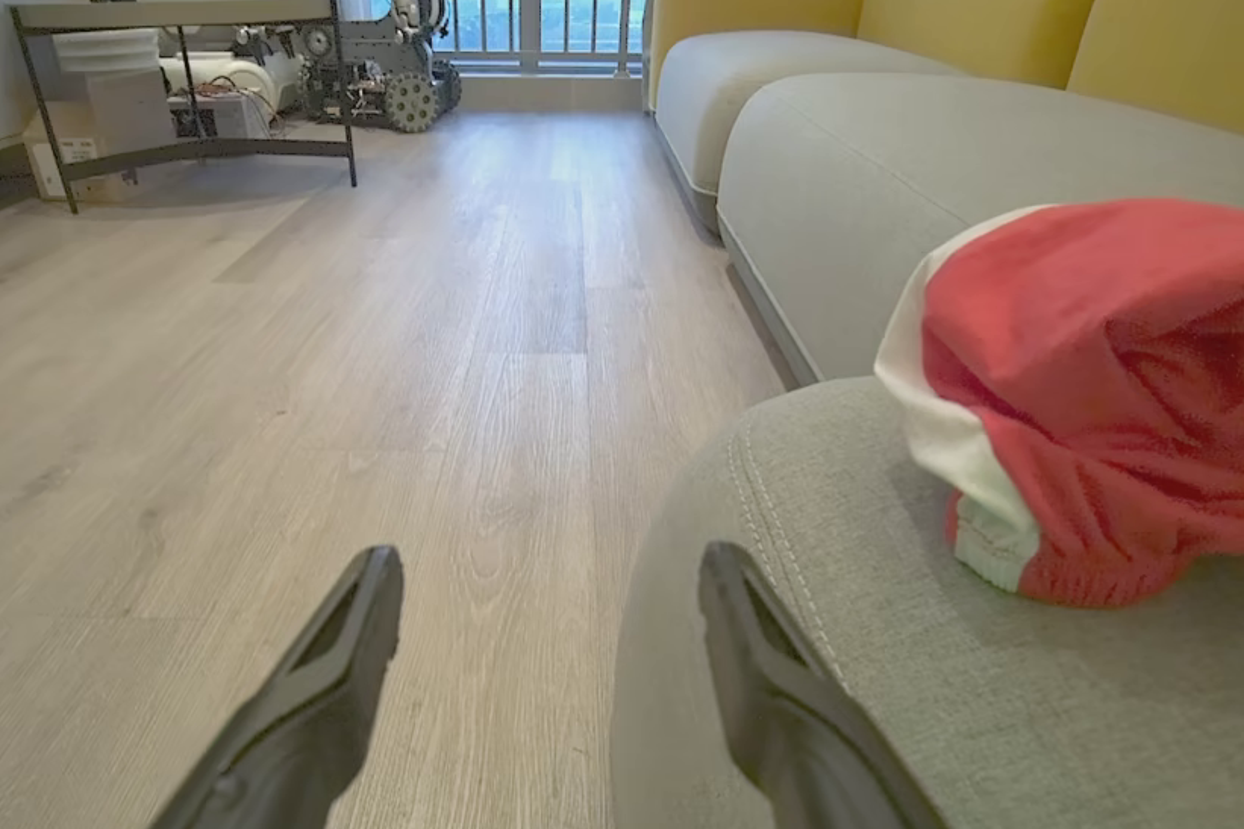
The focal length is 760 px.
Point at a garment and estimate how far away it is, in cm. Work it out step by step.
Pixel: (1188, 388)
Opposite edges: (1192, 558), (1207, 205)
Size in pixels = sqrt((1207 - 1192)^2 + (558 - 205)^2) = 353 px
Actual size ≈ 8.7 cm
Distance from the camera = focal length * actual size / size in pixels = 760 * 8.7 / 353 = 18.7 cm
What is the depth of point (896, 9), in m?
2.046
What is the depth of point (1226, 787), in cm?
16.2
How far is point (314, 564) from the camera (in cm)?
77.6
